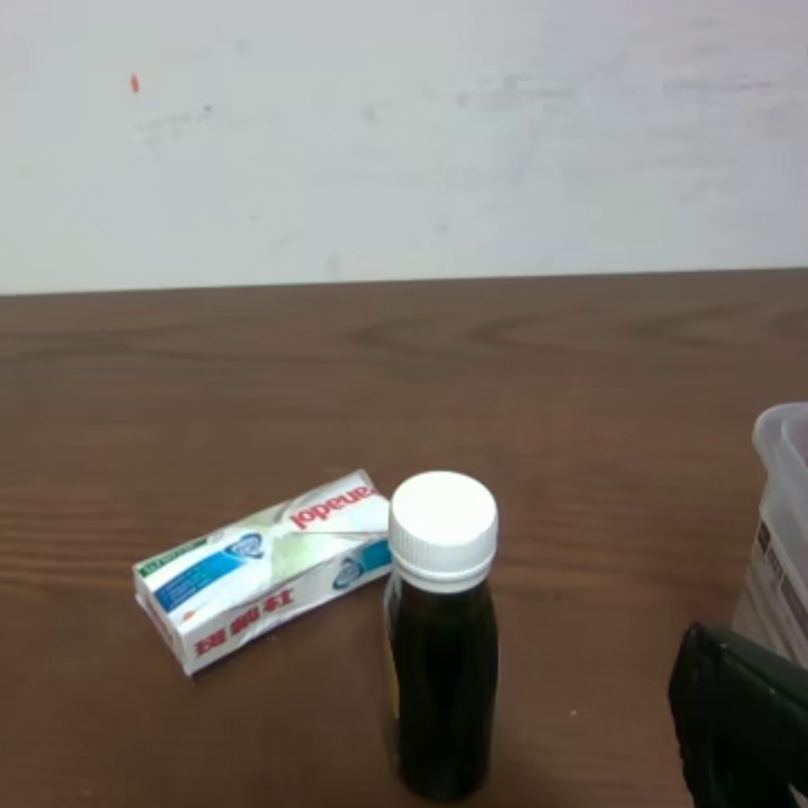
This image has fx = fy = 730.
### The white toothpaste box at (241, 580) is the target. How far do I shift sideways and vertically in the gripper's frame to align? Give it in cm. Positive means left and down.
(2.6, 11.7)

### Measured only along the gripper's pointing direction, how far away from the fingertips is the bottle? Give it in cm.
8.2

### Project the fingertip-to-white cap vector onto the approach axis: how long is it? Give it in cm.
9.4

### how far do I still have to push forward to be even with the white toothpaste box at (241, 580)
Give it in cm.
15.9

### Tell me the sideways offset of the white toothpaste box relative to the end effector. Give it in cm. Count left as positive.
2.6

